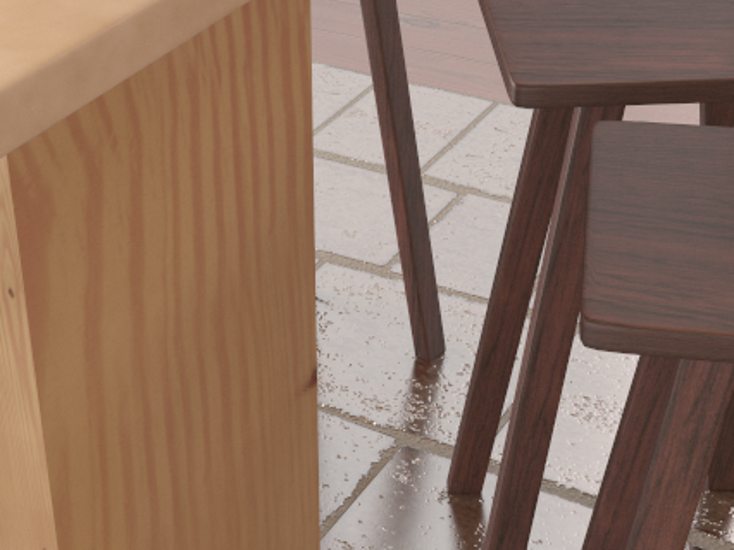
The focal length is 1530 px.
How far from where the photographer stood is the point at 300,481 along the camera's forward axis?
6.83 feet

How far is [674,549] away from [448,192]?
5.99ft

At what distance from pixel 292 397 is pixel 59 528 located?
484mm

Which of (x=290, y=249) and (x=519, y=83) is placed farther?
(x=290, y=249)

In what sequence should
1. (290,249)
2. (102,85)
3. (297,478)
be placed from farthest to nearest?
(297,478), (290,249), (102,85)

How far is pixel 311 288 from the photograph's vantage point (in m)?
1.96

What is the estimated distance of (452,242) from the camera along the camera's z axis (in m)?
3.11

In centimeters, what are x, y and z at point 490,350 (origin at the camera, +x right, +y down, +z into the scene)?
(18, 11, 228)

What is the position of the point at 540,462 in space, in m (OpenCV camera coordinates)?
(0.22, 0.25, 2.06)

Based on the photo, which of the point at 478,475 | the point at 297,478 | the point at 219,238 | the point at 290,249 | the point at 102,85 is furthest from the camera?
the point at 478,475

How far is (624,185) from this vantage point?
1523 millimetres

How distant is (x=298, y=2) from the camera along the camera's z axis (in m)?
1.74

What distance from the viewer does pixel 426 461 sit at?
252cm

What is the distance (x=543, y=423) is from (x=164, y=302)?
0.61 meters

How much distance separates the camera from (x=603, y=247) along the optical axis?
4.67 feet

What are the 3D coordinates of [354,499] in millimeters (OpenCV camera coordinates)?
(-22, 352, 2434)

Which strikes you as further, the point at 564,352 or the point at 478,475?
the point at 478,475

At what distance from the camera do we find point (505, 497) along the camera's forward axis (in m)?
2.08

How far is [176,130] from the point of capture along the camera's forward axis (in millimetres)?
1577

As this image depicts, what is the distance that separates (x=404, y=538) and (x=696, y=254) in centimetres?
106

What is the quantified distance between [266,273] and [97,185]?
40cm

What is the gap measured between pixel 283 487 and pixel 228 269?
0.41 m

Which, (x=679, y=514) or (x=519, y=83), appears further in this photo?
(x=519, y=83)
